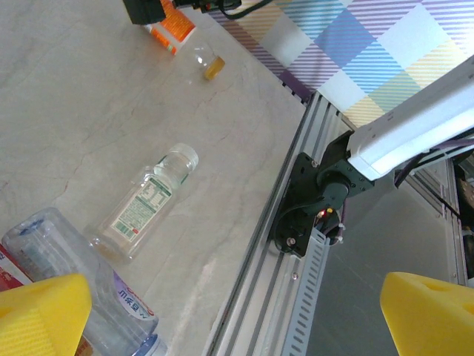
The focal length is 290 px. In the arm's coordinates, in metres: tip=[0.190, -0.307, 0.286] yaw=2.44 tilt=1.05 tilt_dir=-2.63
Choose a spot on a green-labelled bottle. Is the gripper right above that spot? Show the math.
Green-labelled bottle: pixel (144, 204)
Where the gripper would land: (107, 320)
Error right in the picture ≈ 0.015 m
Error up in the picture ≈ 0.109 m
Picture right, in the arm's axes = (cos(yaw), sin(yaw)) = (cos(2.44), sin(2.44)) = (-0.764, 0.645)
Picture up, in the arm's axes = (-sin(yaw), cos(yaw)) = (-0.645, -0.764)
Move = error right × picture right + error up × picture up = 0.015 × (-0.764, 0.645) + 0.109 × (-0.645, -0.764) = (-0.082, -0.074) m
New position = tip + move = (0.190, -0.307) + (-0.082, -0.074) = (0.108, -0.381) m
Distance to move = √((-0.082)² + (-0.074)²) = 0.110 m
Lined up (within 0.02 m)? 0.110 ≥ 0.02, so no
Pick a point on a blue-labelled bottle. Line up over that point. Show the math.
Blue-labelled bottle: pixel (106, 292)
Where the gripper would land: (107, 320)
Error right in the picture ≈ -0.004 m
Error up in the picture ≈ 0.024 m
Picture right, in the arm's axes = (cos(yaw), sin(yaw)) = (cos(2.44), sin(2.44)) = (-0.764, 0.645)
Picture up, in the arm's axes = (-sin(yaw), cos(yaw)) = (-0.645, -0.764)
Move = error right × picture right + error up × picture up = -0.004 × (-0.764, 0.645) + 0.024 × (-0.645, -0.764) = (-0.012, -0.021) m
New position = tip + move = (0.190, -0.307) + (-0.012, -0.021) = (0.178, -0.328) m
Distance to move = √((-0.012)² + (-0.021)²) = 0.024 m
Lined up before the move (within 0.02 m)? 0.024 ≥ 0.02, so no
